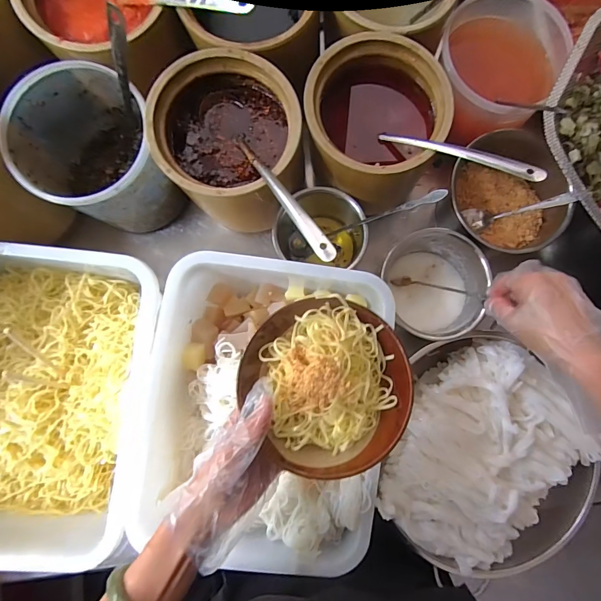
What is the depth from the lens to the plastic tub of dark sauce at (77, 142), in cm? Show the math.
Edges: (9, 92), (182, 212)
Physical span across the line of sight ≈ 25.8 cm
Span in pixels = √((182 − 9)² + (212 − 92)²) = 211 px
Focal length ≈ 380 px
Depth = focal length × physical span / span in pixels = 380 × 25.8 / 211 = 46.5 cm
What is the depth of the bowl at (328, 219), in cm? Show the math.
Edges: (271, 231), (369, 231)
Physical span across the line of sight ≈ 13.3 cm
Span in pixels = 369 − 271 = 98 px
Depth = focal length × physical span / span in pixels = 380 × 13.3 / 98 = 51.6 cm
